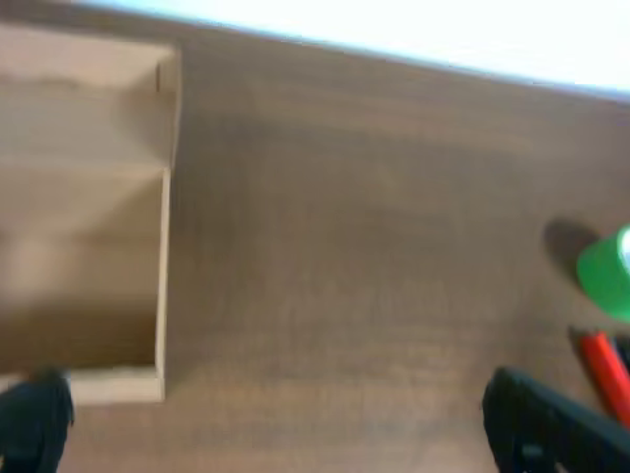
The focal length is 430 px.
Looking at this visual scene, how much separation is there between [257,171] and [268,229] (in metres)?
0.068

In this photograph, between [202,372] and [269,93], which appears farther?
[269,93]

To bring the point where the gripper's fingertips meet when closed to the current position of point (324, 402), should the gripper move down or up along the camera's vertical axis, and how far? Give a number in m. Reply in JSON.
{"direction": "down", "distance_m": 0.101}

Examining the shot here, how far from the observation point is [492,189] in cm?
52.2

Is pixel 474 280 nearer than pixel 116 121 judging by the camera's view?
No

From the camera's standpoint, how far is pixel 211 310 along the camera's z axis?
1.159 ft

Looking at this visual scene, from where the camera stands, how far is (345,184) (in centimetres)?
46.3

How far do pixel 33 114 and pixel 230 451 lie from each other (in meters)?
0.299

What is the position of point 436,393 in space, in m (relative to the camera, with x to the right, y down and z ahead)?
(0.105, 0.137, 0.379)

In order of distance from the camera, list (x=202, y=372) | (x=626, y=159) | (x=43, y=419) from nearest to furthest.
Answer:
(x=43, y=419) < (x=202, y=372) < (x=626, y=159)

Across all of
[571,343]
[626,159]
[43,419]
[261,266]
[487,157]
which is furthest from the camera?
[626,159]

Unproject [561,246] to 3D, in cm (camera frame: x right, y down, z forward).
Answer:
(28.2, 1.1, 50.9)

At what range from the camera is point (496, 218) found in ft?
1.646

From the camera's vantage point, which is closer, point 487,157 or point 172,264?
point 172,264

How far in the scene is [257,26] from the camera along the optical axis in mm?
530

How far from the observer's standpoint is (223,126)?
453 millimetres

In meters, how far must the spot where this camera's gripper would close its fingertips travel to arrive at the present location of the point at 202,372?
0.257

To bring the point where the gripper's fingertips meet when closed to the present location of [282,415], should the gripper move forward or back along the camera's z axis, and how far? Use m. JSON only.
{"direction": "forward", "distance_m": 0.236}

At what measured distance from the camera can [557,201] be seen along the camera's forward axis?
0.544 meters

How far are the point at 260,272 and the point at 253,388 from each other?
10.1 cm

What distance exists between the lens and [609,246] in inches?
18.59

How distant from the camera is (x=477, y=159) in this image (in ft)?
1.771

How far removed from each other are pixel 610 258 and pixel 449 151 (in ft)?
0.667

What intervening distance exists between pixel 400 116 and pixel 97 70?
1.136 feet

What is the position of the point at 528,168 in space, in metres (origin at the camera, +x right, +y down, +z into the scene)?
(0.269, -0.086, 0.559)

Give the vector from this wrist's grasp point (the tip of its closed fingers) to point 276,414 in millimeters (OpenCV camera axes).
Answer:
(-23, 105, 236)

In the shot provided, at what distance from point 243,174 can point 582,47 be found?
0.503 m
